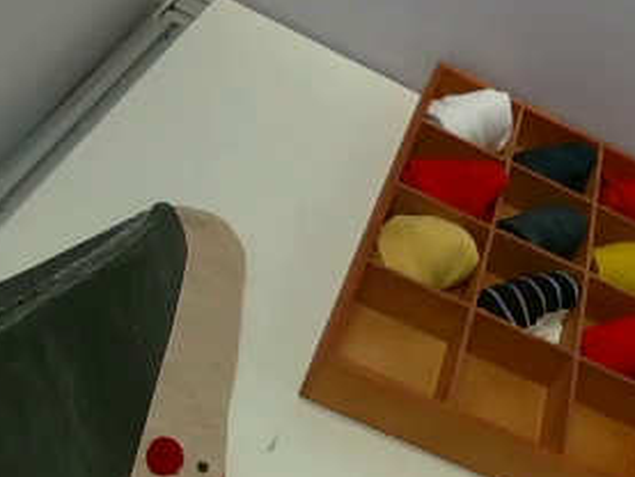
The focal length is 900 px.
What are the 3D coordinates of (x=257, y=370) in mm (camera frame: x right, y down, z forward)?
(-36, 84, 616)

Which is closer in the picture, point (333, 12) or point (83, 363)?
point (83, 363)

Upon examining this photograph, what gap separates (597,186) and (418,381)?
26.0 cm

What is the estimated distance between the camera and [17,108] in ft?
2.230

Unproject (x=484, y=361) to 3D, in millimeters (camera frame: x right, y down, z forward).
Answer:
(124, 90, 663)

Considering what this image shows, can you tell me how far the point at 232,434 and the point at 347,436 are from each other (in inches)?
2.91

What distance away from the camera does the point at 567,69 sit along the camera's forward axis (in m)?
0.777

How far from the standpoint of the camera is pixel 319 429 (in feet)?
1.974

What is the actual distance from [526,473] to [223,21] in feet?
1.549

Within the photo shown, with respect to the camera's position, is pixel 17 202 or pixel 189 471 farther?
pixel 17 202

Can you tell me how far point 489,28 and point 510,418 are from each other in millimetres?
343

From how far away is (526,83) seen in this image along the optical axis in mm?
802

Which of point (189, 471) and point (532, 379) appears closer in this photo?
point (189, 471)

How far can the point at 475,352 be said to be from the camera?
0.661 m

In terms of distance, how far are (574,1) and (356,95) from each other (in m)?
0.213

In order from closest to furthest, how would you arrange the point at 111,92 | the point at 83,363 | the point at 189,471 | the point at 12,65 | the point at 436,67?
the point at 83,363 < the point at 189,471 < the point at 12,65 < the point at 111,92 < the point at 436,67

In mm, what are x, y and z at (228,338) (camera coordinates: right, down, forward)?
(-56, 64, 621)

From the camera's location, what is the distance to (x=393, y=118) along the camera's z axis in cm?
81.0

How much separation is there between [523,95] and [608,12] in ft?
0.389

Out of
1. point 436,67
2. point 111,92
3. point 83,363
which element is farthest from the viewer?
point 436,67

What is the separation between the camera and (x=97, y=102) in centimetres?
73.6

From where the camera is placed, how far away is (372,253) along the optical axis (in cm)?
67.2

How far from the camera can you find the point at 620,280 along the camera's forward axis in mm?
711
